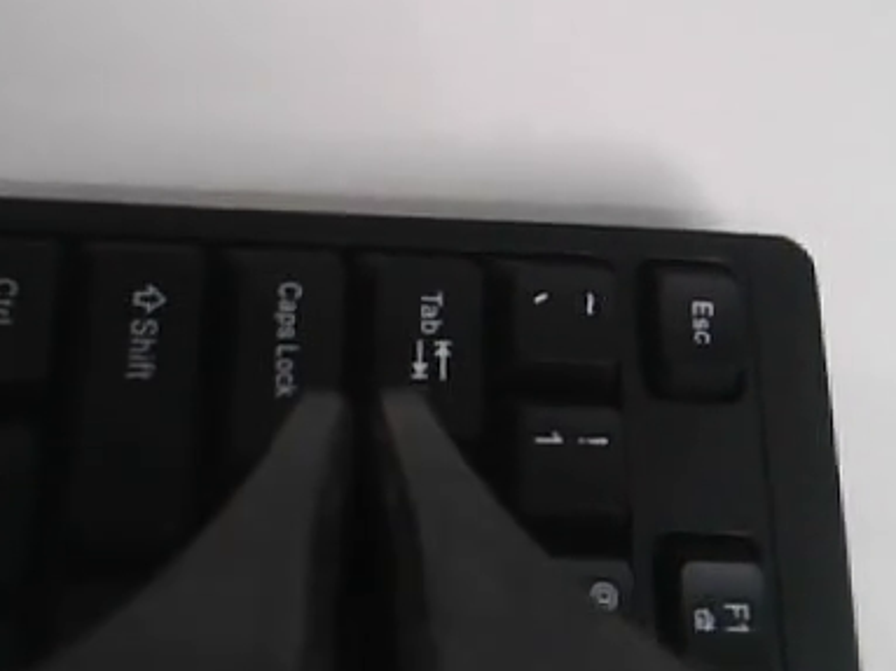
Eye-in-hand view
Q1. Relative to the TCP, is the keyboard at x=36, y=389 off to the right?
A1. Nope.

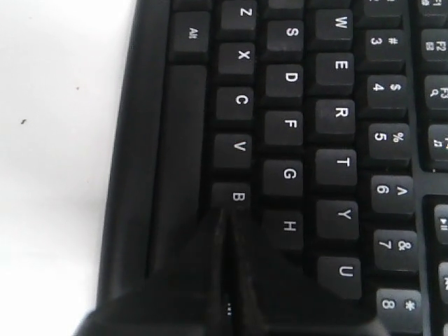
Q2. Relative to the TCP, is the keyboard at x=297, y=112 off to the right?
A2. Yep.

